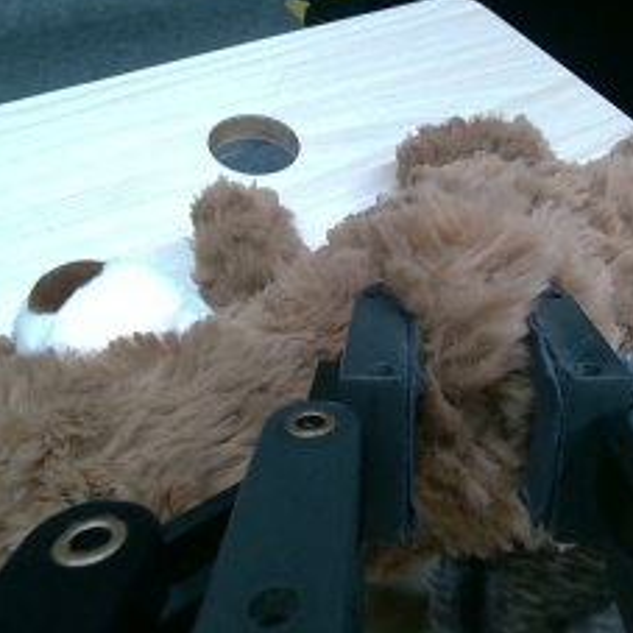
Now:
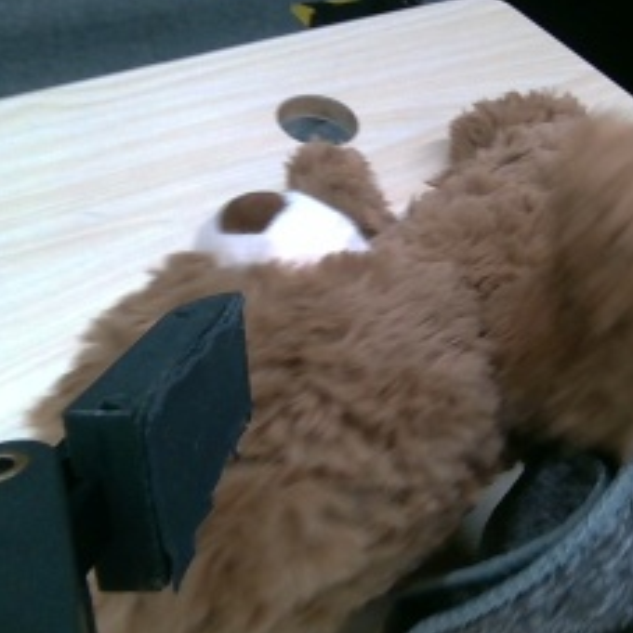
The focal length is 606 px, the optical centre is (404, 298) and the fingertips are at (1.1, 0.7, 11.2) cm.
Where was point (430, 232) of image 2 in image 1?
[297, 295]
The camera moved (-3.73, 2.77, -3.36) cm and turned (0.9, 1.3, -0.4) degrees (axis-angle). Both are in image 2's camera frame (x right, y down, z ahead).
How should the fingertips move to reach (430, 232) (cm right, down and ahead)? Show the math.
Same point in image 1: (297, 295)
Lens distortion: small
With the camera's turn undone = (297, 295) rotated by (-0.9, -1.3, 0.4) degrees = (283, 304)
Parallax in x = 283 - 430 = -147 px
Pixels from centre = 283 - 404 = -121 px
Depth = (focal length * move right - pixels from centre * move ahead) / parallax = (606 * (-3.73) - (-121) * (-3.36)) / (-147) = (-2260.38 - 406.56) / (-147) = -2666.94 / (-147) = 18.1 cm
Right of the camera = (x - centre x) * depth / focal length = (430 - 404) * 18.1 / 606 = 0.8 cm
Down from the camera = (y - centre y) * depth / focal length = (232 - 298) * 18.1 / 606 = -2.0 cm
From the fingertips = (right, down, depth) - fingertips = (0.8, -2.0, 18.1) - (1.1, 0.7, 11.2) = (-0.3, -2.7, 6.9) cm
Is that point where the fingertips would close? no
